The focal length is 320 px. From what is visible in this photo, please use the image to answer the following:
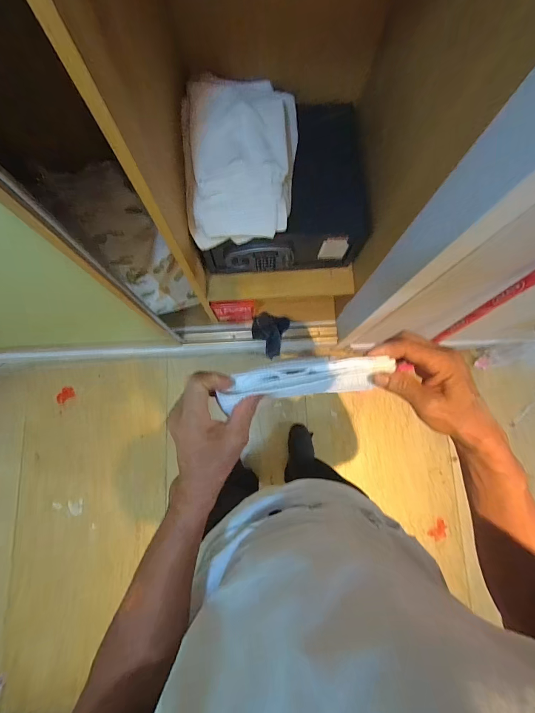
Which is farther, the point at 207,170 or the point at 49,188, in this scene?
the point at 49,188

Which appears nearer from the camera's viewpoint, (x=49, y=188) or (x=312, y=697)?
(x=312, y=697)

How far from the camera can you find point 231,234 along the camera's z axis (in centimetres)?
71.5

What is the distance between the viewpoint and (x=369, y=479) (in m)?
1.184

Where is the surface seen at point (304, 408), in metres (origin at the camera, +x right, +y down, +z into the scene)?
(0.143, 0.200, 1.217)

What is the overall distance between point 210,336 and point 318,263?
1.578ft

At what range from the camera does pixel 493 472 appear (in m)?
0.294

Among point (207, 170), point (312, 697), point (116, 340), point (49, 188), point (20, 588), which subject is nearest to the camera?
point (312, 697)

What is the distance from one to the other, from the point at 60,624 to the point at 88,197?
131.6cm

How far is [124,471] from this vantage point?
116.8 centimetres

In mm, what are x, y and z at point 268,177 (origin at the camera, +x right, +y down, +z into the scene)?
(2, -377, 666)

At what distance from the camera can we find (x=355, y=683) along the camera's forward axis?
6.44 inches

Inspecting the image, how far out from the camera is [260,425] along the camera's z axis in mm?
1220

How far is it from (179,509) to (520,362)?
139.8 centimetres

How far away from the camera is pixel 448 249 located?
50.2 cm

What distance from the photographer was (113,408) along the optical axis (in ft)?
3.942

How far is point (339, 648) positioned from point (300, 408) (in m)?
1.042

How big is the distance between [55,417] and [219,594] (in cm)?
117.5

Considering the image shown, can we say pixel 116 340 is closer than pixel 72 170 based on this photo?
No

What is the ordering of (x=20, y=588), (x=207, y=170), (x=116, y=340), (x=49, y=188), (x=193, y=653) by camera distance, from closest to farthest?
(x=193, y=653), (x=207, y=170), (x=49, y=188), (x=20, y=588), (x=116, y=340)

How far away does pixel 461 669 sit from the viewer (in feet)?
0.547

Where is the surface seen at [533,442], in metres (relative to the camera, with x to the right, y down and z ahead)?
(1.045, 0.339, 1.245)

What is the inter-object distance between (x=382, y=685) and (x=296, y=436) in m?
1.015
